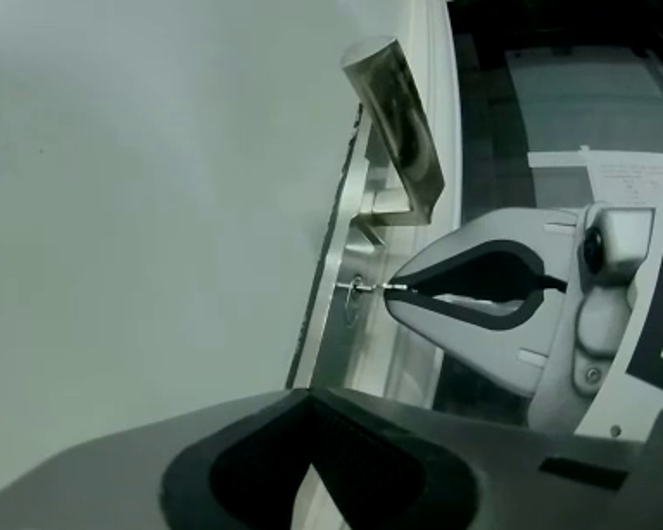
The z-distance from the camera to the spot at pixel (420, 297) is 153 mm.
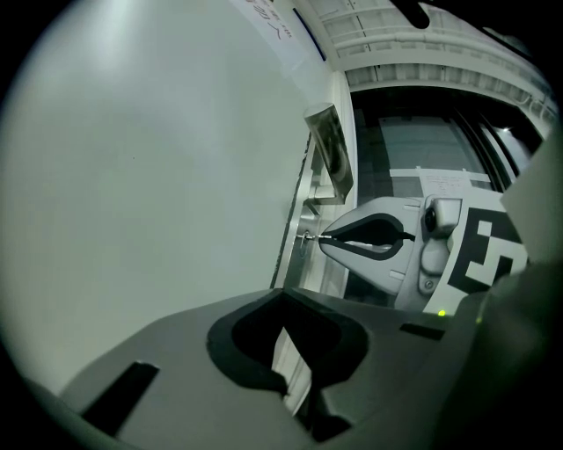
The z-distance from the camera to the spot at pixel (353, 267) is 123 mm.
